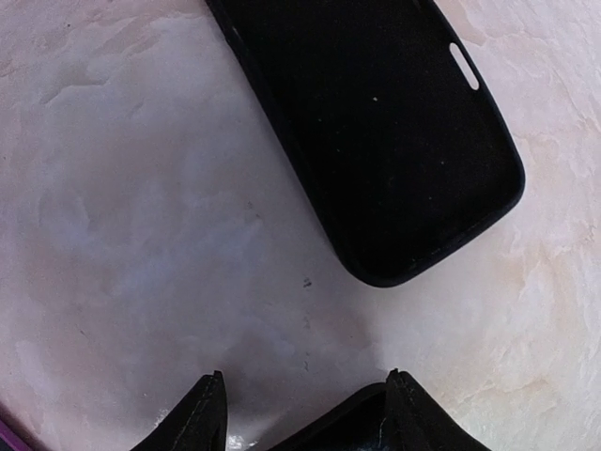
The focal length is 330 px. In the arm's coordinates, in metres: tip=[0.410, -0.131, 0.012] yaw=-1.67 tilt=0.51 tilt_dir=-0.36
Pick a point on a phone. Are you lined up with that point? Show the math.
Phone: at (401, 152)
Spot straight below the gripper: (302, 382)
Gap right in the picture ≈ 0.032 m
Gap up in the picture ≈ 0.074 m
Picture right, in the arm's axes = (cos(yaw), sin(yaw)) = (cos(-1.67), sin(-1.67)) = (-0.099, -0.995)
Picture up, in the arm's axes = (-sin(yaw), cos(yaw)) = (0.995, -0.099)
Move = gap right · picture right + gap up · picture up = 0.032 · (-0.099, -0.995) + 0.074 · (0.995, -0.099) = (0.070, -0.039) m
Goal = tip + move = (0.410, -0.131) + (0.070, -0.039) = (0.480, -0.170) m
Distance to move = √(0.070² + (-0.039)²) = 0.080 m
Lined up (within 0.02 m)? 0.080 ≥ 0.02, so no
